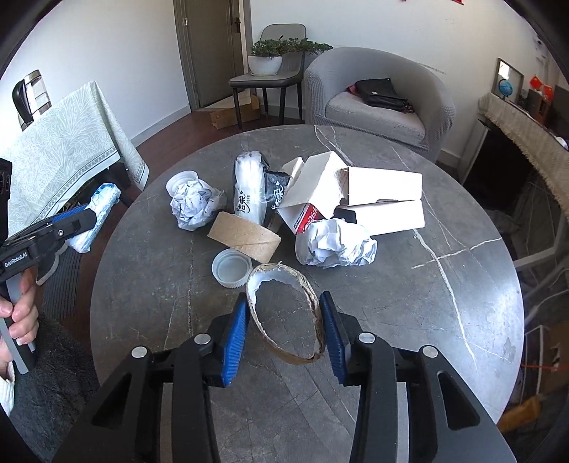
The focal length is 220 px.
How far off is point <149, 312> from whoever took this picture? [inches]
5.7 inches.
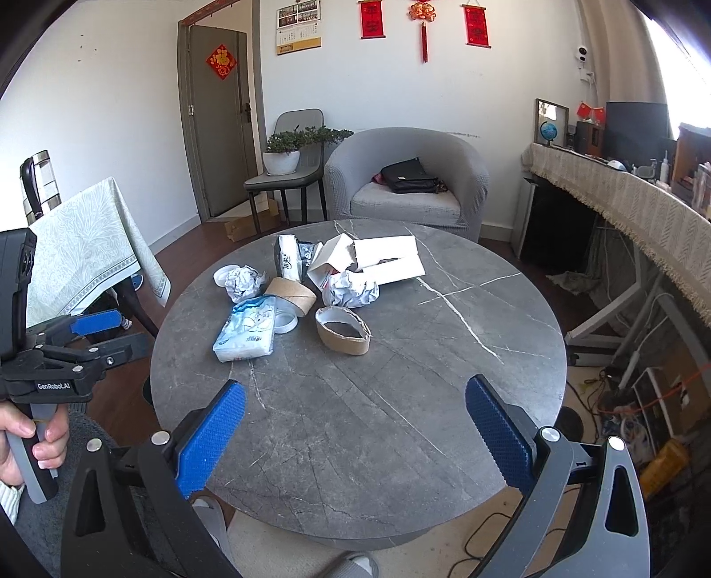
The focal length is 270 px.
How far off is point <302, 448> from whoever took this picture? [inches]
6.7 inches.
